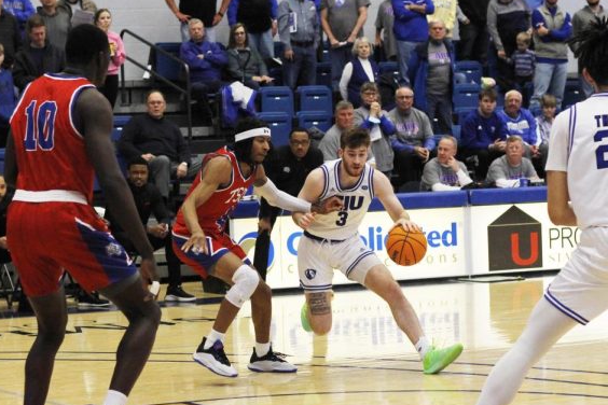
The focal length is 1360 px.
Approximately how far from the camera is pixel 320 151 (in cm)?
1518

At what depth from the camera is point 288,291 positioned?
1578 cm

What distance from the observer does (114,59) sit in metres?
17.1

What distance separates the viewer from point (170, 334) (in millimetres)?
12188

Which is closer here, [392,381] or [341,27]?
[392,381]

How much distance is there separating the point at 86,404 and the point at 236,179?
1.93m

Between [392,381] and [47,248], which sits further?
[392,381]

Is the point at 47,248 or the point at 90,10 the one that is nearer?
the point at 47,248

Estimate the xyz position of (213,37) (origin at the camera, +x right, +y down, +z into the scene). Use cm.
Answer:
(-125, -230, 1898)

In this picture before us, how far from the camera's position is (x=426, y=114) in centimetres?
1809

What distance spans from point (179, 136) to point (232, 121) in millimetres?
1284

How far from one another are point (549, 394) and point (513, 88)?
39.3 feet

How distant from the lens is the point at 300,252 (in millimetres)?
10074

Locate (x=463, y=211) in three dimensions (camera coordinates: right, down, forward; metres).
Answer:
(1.95, 0.11, 16.65)

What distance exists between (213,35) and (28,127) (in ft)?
41.5

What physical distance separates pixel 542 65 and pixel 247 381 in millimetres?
11597

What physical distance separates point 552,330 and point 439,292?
364 inches

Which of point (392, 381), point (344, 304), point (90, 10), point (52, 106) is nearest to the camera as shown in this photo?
point (52, 106)

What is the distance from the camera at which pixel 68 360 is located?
35.3ft

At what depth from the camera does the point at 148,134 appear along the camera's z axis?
15941 millimetres

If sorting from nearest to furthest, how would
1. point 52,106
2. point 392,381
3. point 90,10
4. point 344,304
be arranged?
point 52,106, point 392,381, point 344,304, point 90,10

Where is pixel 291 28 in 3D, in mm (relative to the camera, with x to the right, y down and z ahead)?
(-169, -2378, 18658)

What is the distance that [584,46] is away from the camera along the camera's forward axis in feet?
19.8
